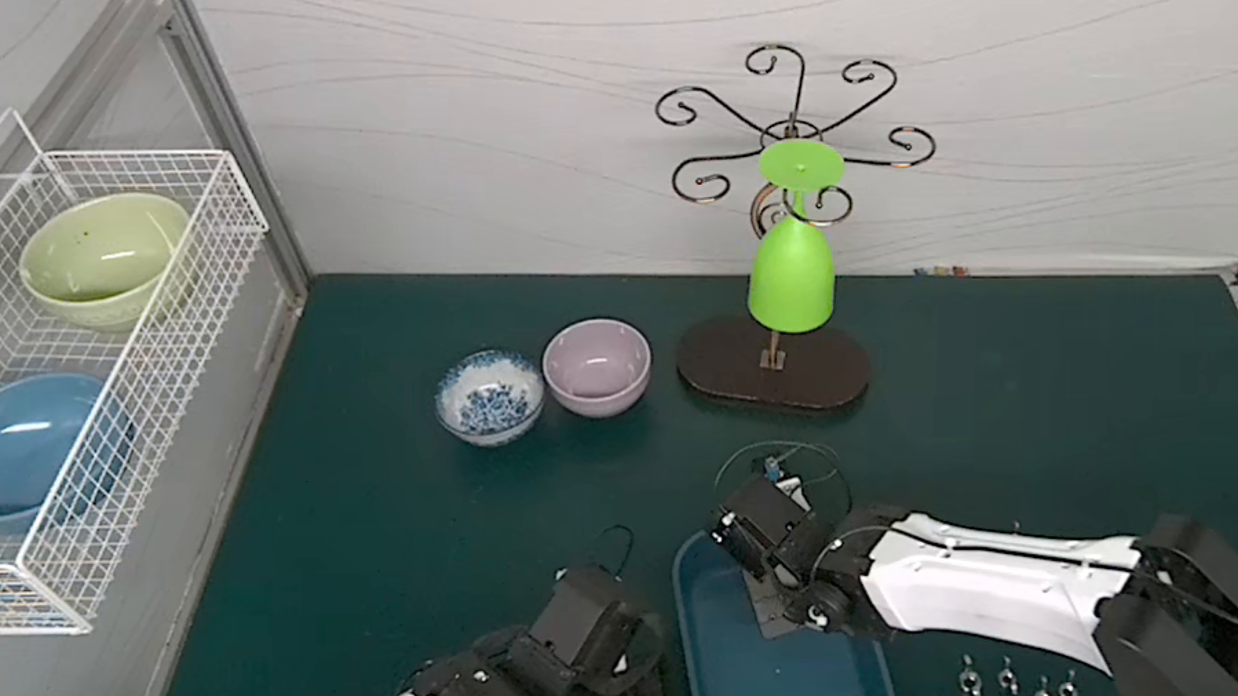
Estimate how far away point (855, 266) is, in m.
1.27
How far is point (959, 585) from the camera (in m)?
0.60
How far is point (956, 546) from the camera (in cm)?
61.9
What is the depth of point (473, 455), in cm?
107.3
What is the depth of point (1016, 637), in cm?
59.1
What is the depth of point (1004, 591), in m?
0.58
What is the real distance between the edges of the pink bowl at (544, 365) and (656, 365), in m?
0.12
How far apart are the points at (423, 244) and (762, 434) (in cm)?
48.5
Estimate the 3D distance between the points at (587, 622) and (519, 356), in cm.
49.0
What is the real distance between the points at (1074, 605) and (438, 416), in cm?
71.2
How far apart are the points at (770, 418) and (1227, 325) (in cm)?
57.6
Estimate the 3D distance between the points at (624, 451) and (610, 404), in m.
0.08
